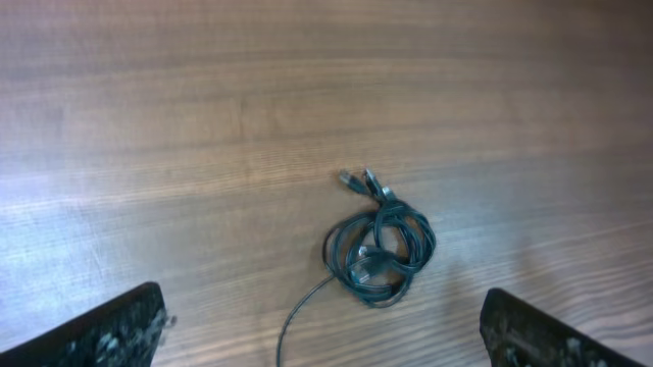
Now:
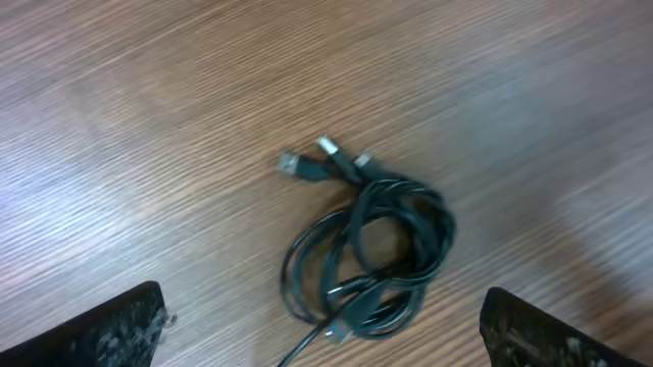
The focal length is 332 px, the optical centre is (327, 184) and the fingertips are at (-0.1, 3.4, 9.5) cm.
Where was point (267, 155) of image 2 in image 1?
[332, 170]
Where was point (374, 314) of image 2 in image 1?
[378, 287]
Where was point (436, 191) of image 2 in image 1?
[426, 218]
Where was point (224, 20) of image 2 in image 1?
[329, 97]
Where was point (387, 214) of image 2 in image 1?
[396, 225]
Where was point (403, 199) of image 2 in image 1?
[406, 219]
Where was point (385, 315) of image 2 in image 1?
[384, 290]
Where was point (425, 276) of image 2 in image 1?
[414, 267]
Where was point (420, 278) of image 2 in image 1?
[411, 267]
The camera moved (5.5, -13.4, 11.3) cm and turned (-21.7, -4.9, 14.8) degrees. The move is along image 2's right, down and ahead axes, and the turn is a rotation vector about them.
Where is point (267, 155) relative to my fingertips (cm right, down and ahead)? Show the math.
Match in image 1: (332, 170)
Lens distortion: small
Without the rotation = (332, 170) rotated by (21.7, 4.9, -14.8) degrees = (341, 32)
Parallax in y = 32 − 155 = -123 px
Pixels from centre = 32 − 184 = -152 px
Depth = (focal length × move down − pixels from centre × move ahead) / parallax = (332 × (-13.4) − (-152) × 11.3) / (-123) = (-4448.8 − (-1717.6)) / (-123) = -2731.2 / (-123) = 22.2 cm
Right of the camera = (x − centre x) × depth / focal length = (267 − 327) × 22.2 / 332 = -4.0 cm
Down from the camera = (y − centre y) × depth / focal length = (155 − 184) × 22.2 / 332 = -1.9 cm
Offset = (right, down, depth) − fingertips = (-4.0, -1.9, 22.2) − (-0.1, 3.4, 9.5) = (-3.9, -5.3, 12.7) cm
Between the fingers? no
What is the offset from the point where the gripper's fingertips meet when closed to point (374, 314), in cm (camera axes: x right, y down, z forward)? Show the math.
Match in image 1: (378, 287)
Lens distortion: small
Without the rotation = (378, 287) rotated by (21.7, 4.9, -14.8) degrees = (413, 140)
Parallax in y = 140 − 314 = -174 px
Pixels from centre = 140 − 184 = -44 px
Depth = (focal length × move down − pixels from centre × move ahead) / parallax = (332 × (-13.4) − (-44) × 11.3) / (-174) = (-4448.8 − (-497.2)) / (-174) = -3951.6 / (-174) = 22.7 cm
Right of the camera = (x − centre x) × depth / focal length = (374 − 327) × 22.7 / 332 = 3.2 cm
Down from the camera = (y − centre y) × depth / focal length = (314 − 184) × 22.7 / 332 = 8.9 cm
Offset = (right, down, depth) − fingertips = (3.2, 8.9, 22.7) − (-0.1, 3.4, 9.5) = (3.3, 5.5, 13.2) cm
Between the fingers? no
